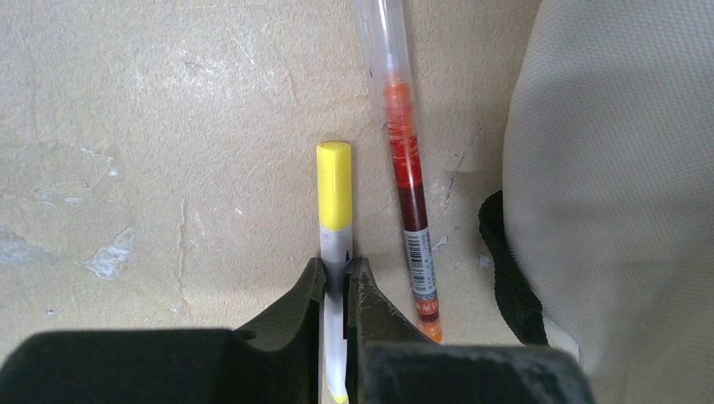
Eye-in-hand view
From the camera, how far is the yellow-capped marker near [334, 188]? 13.0 cm or so.
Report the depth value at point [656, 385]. The camera is 9.1 cm from point [656, 385].
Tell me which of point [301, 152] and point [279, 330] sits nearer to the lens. Looks like point [279, 330].
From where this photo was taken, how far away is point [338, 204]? It's roughly 13.2 cm from the lens.
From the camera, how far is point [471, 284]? Looks like 15.8 cm.
